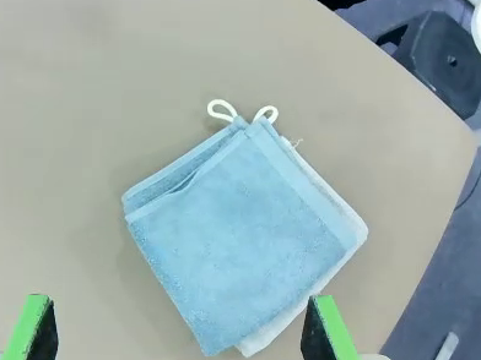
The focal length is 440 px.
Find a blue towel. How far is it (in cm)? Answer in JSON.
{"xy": [233, 228], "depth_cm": 41.7}
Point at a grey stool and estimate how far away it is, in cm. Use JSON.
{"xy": [438, 50], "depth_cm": 102.9}
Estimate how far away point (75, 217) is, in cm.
44.5
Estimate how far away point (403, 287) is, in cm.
47.4
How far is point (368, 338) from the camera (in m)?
0.463
